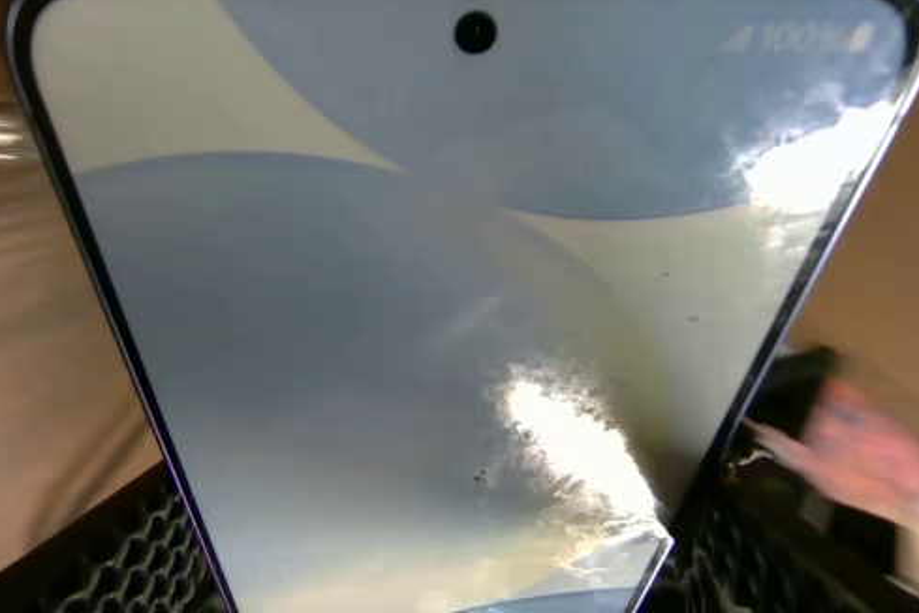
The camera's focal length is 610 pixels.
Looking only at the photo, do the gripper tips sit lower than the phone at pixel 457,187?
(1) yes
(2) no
1
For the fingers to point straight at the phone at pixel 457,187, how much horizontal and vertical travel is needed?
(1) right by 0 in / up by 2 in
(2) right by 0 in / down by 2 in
1
